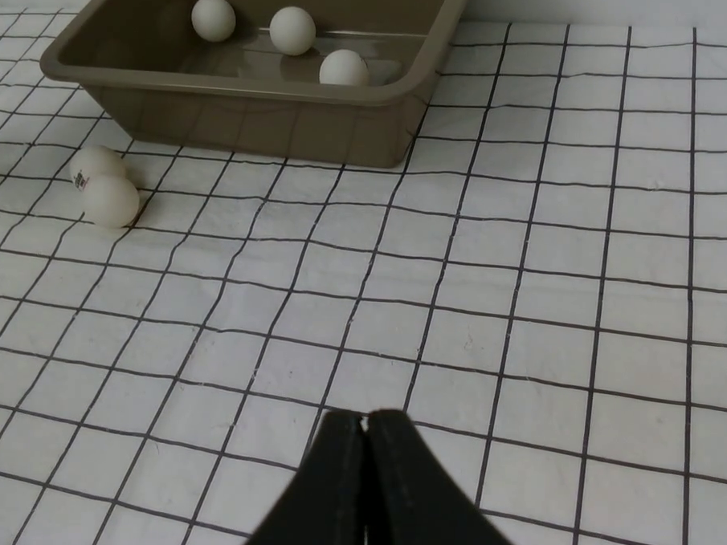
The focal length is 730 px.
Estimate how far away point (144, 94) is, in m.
0.539
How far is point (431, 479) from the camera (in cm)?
9.2
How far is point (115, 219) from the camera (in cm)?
53.4
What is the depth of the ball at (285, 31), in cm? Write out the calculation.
Real size ≈ 4.0 cm
Edges: (269, 31), (315, 31)
Size in the image = 315 − 269 = 46 px
Depth = focal length × real size ÷ size in the image = 730 × 4.0 ÷ 46 = 63.5 cm
